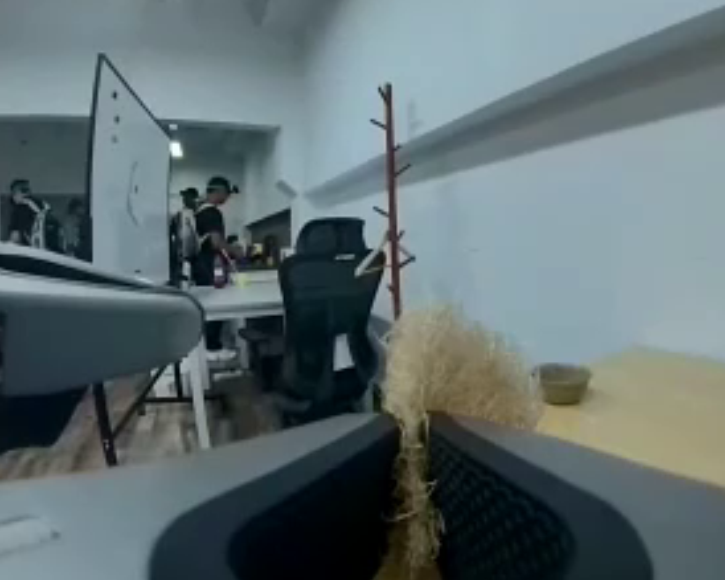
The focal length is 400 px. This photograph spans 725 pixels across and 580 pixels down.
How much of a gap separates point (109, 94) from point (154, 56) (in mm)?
2390

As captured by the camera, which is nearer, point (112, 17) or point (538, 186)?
point (538, 186)

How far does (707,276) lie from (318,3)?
3.377 m

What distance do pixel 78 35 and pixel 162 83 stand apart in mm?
936

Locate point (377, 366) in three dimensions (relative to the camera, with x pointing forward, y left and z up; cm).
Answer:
(187.0, -6.4, -35.6)

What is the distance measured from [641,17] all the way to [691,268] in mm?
592

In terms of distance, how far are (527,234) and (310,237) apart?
85.5 centimetres

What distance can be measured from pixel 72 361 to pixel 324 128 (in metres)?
2.899

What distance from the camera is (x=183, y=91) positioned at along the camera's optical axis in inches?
122.86

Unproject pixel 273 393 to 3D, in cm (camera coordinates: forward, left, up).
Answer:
(178.1, 39.1, -45.7)

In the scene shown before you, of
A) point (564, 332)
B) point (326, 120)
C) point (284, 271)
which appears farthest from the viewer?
point (326, 120)

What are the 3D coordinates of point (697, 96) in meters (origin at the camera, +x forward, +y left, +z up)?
(0.651, -0.760, 0.417)

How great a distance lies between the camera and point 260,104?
3.359m

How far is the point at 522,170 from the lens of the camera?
1225mm

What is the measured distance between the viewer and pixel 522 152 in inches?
47.79

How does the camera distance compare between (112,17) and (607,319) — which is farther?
(112,17)

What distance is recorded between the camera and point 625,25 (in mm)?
646

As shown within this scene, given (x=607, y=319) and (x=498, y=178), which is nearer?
(x=607, y=319)

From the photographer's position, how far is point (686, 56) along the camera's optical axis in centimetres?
64.6

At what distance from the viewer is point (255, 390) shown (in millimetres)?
2692

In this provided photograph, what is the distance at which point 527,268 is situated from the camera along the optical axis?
126.2 cm

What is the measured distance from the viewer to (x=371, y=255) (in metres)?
1.549

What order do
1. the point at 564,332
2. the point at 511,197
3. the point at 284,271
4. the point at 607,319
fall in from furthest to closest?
the point at 284,271 > the point at 511,197 > the point at 564,332 > the point at 607,319
